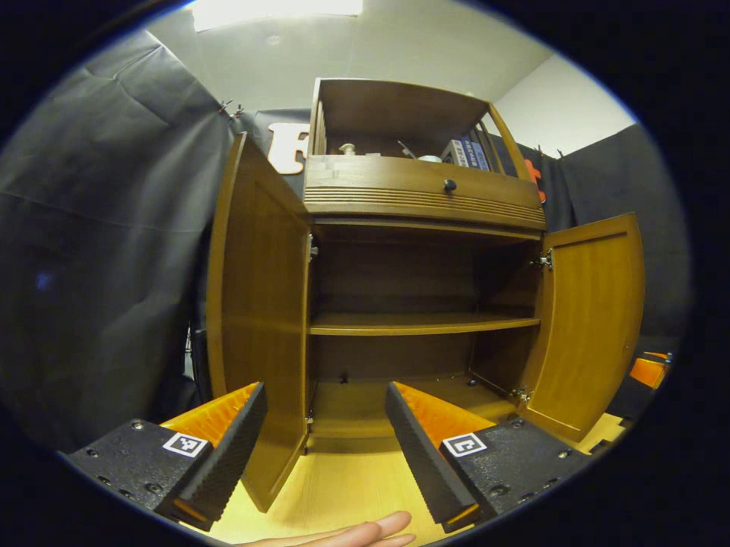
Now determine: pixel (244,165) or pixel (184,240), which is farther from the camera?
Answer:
I think pixel (184,240).
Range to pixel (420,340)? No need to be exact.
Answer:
Looks like 77 cm.
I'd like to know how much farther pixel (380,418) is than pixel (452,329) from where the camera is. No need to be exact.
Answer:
I'd say 10 cm.
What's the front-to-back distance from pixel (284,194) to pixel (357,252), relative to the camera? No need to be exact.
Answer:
The gap is 47 cm.
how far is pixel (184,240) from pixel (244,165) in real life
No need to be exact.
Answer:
approx 51 cm
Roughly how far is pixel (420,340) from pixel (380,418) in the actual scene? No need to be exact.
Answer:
Around 34 cm.
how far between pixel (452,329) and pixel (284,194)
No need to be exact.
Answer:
~36 cm
